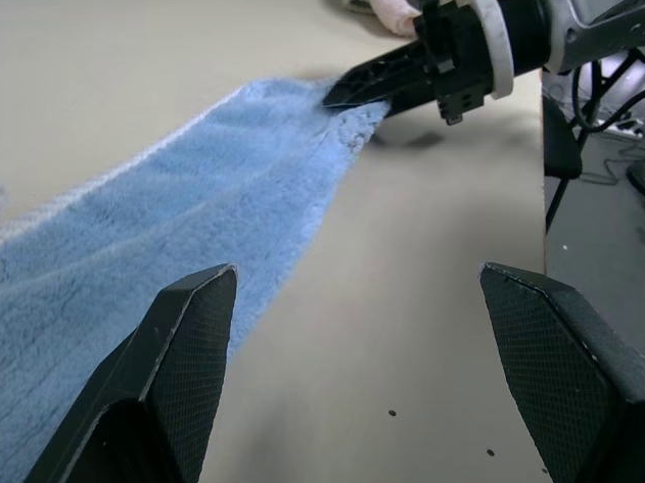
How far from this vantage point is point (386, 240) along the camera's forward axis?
8.16 inches

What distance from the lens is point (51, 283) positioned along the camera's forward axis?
0.148 m

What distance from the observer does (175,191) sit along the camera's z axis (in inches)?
7.94

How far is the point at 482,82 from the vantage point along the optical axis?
9.33 inches

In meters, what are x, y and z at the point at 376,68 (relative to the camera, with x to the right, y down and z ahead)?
(0.035, -0.111, 0.258)

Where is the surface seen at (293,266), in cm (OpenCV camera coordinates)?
(-1.3, 1.1, 18.3)

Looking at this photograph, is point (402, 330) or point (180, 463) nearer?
point (180, 463)

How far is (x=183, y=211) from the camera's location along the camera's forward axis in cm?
19.0

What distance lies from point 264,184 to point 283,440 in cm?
12.5

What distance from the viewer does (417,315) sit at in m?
0.178

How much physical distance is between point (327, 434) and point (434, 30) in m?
0.221

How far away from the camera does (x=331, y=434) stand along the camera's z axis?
13.6cm

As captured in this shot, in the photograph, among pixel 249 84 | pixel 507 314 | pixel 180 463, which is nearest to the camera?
pixel 180 463

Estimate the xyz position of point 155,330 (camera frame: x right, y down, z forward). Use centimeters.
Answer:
(-2.7, 1.5, 6.6)

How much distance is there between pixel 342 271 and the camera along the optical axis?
0.188m

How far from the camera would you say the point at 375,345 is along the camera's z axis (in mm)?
164

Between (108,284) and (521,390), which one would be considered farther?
(108,284)

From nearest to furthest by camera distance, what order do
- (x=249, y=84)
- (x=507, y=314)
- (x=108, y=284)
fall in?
(x=507, y=314) → (x=108, y=284) → (x=249, y=84)

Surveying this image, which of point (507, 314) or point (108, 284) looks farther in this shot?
point (108, 284)

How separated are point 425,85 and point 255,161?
116 mm

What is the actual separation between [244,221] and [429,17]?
16.3 cm

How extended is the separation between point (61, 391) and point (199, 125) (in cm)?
17.1

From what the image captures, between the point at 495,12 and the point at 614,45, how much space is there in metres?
0.072
